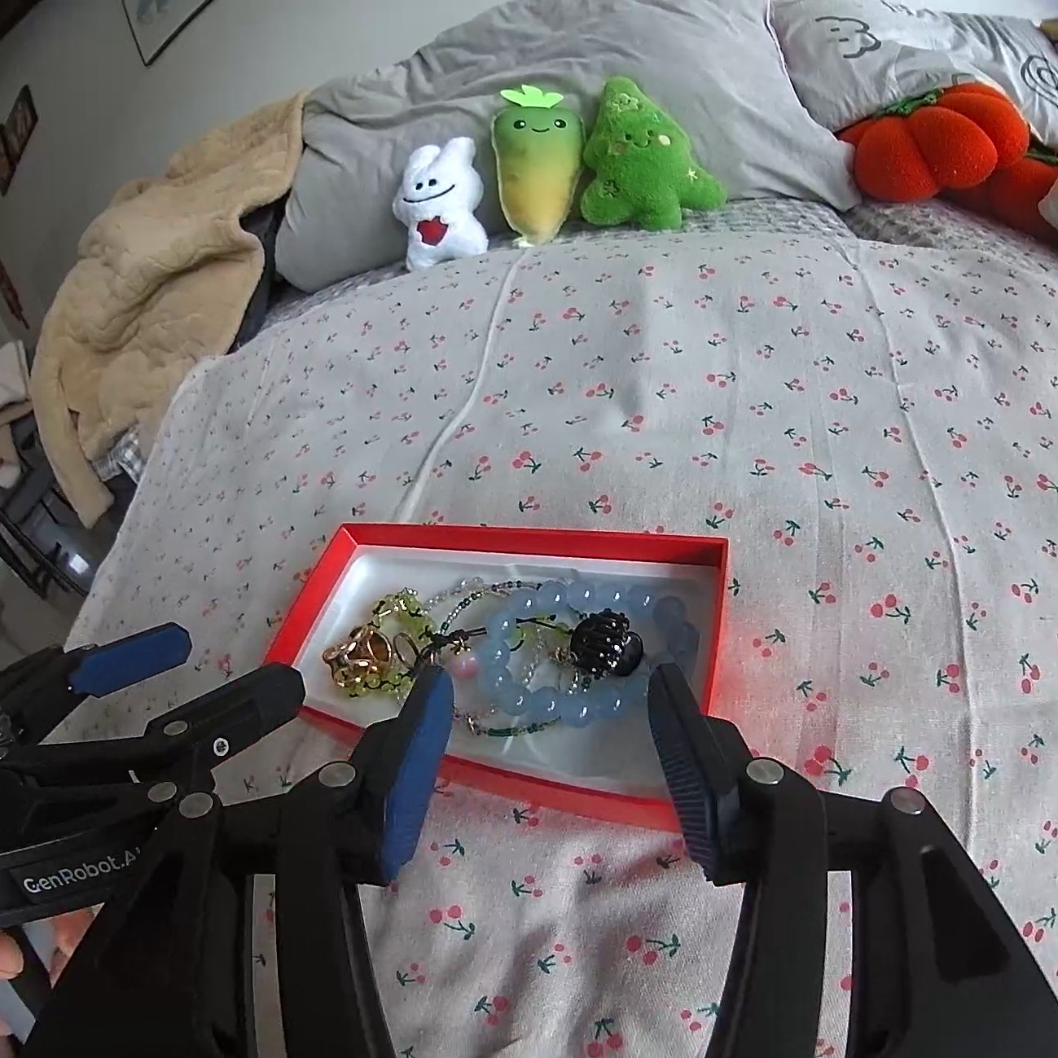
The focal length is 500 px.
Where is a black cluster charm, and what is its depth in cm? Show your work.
Location: (607, 648)
Opposite edges: (570, 644), (642, 642)
Span in the image = sqrt((642 - 570)^2 + (644 - 642)^2) = 72 px
Real span ≈ 2.5 cm
Depth = focal length * real span / span in the image = 500 * 2.5 / 72 = 17.4 cm
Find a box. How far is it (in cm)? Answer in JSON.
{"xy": [602, 770], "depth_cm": 14.8}
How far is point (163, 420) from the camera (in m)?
0.617
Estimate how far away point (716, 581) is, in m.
0.170
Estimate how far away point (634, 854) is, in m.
0.156
